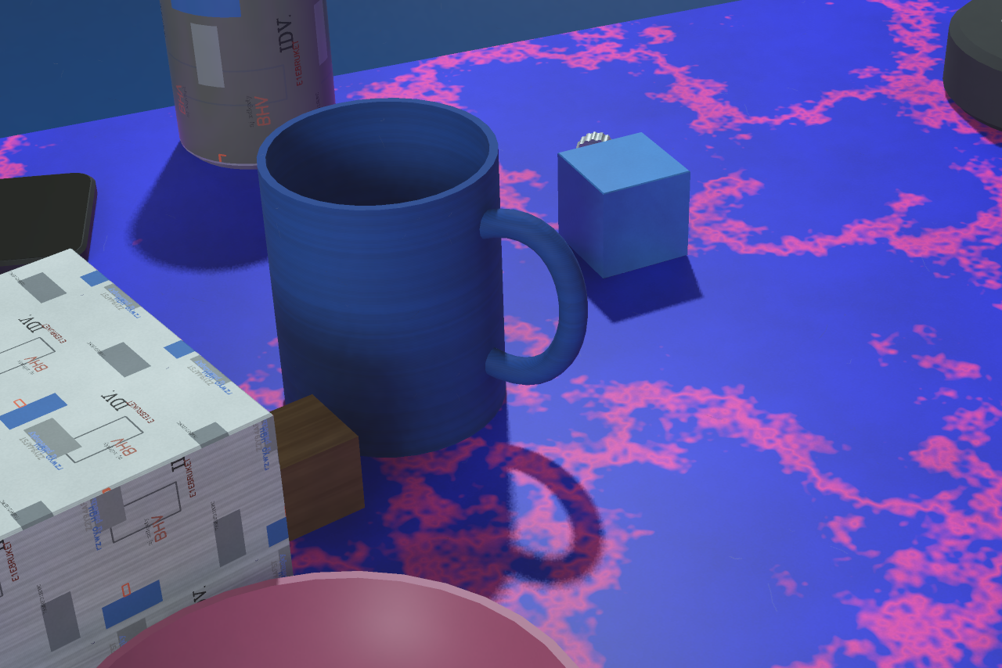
estimated 3D distance, the spot at pixel (x=322, y=529) to the mug at pixel (x=401, y=271): 9 cm
farther item, the mug at pixel (x=401, y=271) vs the spot at pixel (x=240, y=222): the spot at pixel (x=240, y=222)
the spot at pixel (x=440, y=120) camera depth: 62 cm
the block at pixel (x=316, y=465) depth (from camera): 57 cm
the spot at pixel (x=437, y=107) depth: 62 cm
range to the spot at pixel (x=678, y=554): 57 cm
depth reading for the spot at pixel (x=322, y=529): 58 cm
the spot at pixel (x=610, y=173) distance from lens: 70 cm
